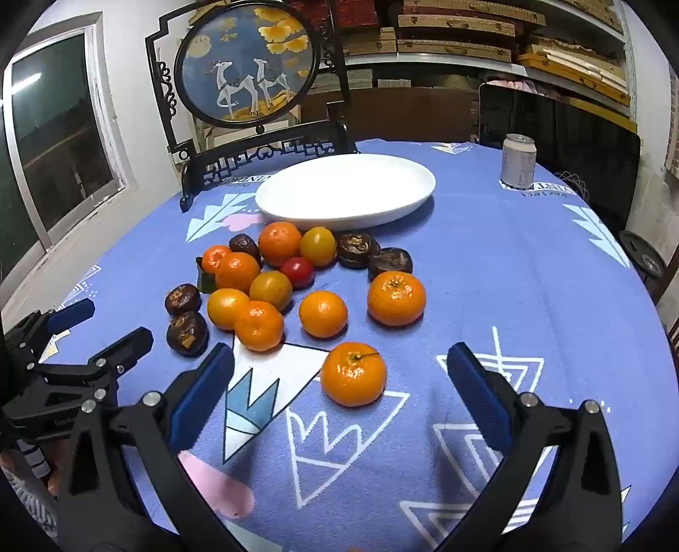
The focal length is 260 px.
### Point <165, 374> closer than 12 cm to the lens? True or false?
false

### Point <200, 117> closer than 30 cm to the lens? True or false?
false

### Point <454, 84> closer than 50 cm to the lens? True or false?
false

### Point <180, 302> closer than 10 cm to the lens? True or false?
false

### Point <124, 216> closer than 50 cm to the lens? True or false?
false

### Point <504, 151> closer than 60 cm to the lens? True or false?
true

